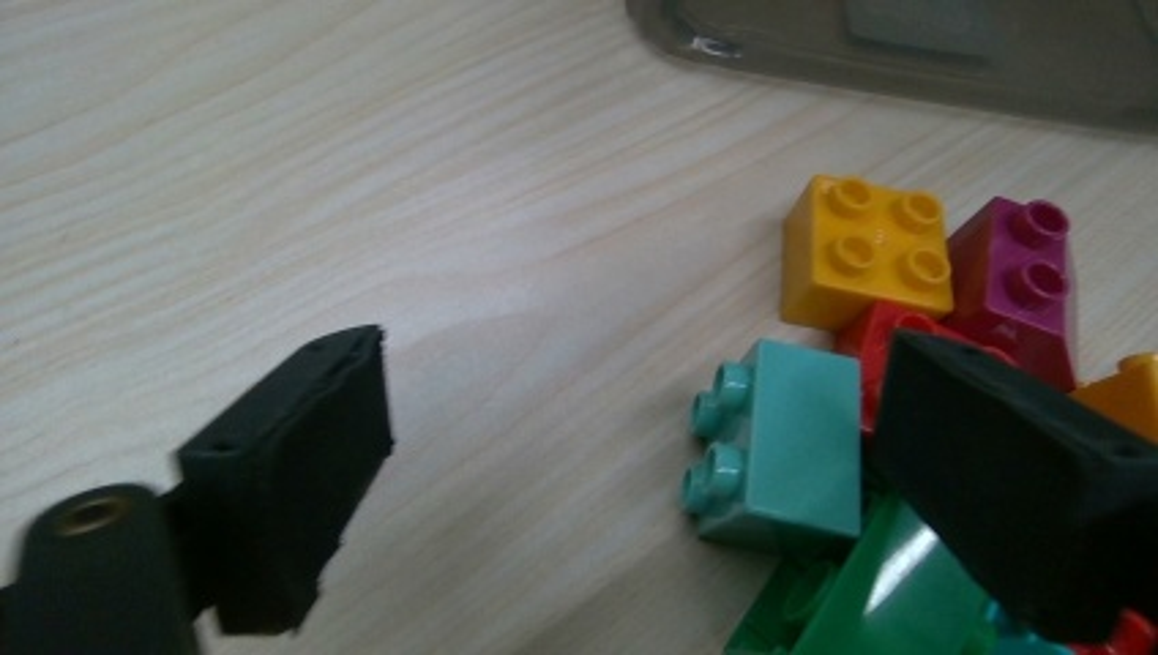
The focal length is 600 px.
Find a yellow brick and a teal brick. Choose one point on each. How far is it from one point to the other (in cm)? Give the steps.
Yellow brick: at (864, 249), depth ≈ 13.1 cm
Teal brick: at (782, 443), depth ≈ 10.2 cm
Gap in the image plane ≈ 4.7 cm
Depth gap = 13.1 − 10.2 = 2.9 cm
Total distance = √(gap in the image plane² + depth gap²) = √(4.7² + 2.9²) = 5.5 cm
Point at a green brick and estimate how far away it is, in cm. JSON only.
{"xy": [875, 585], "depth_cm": 9.2}
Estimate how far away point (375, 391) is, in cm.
8.8
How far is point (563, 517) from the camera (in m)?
0.12
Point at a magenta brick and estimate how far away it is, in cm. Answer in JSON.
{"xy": [1022, 279], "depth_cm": 11.7}
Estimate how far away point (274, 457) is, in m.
0.06
